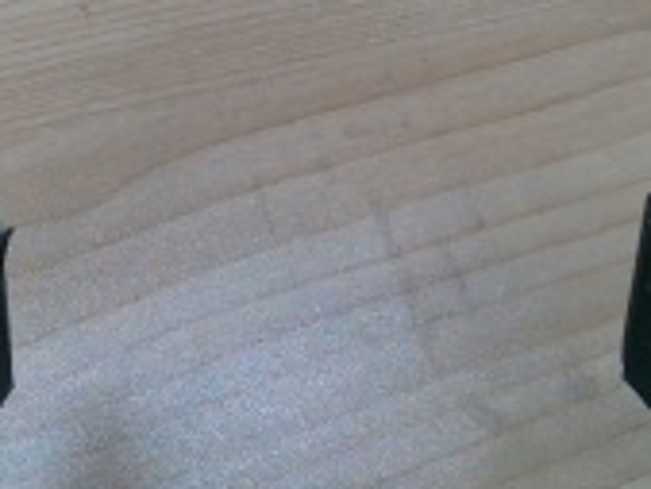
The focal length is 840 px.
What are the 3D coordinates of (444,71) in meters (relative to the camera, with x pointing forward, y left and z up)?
(0.163, -0.023, 0.034)

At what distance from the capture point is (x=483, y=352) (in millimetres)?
141

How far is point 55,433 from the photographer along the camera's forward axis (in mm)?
129

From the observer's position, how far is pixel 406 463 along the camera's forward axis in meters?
0.13

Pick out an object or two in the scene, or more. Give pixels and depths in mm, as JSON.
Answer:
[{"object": "tabletop", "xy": [182, 25], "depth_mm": 163}]

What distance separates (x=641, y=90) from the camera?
165 millimetres

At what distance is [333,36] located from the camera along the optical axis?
6.48 inches

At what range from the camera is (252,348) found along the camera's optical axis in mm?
138

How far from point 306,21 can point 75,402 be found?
86mm

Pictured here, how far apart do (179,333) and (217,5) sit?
69mm

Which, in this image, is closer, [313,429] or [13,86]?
[313,429]

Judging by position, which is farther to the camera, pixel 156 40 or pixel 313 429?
pixel 156 40

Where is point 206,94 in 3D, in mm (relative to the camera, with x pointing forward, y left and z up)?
(157, 23, 29)

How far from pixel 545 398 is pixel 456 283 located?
0.075 ft

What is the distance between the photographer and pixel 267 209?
148mm

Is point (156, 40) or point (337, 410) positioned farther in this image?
point (156, 40)

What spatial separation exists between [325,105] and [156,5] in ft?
0.14

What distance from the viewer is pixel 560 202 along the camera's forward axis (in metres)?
0.15
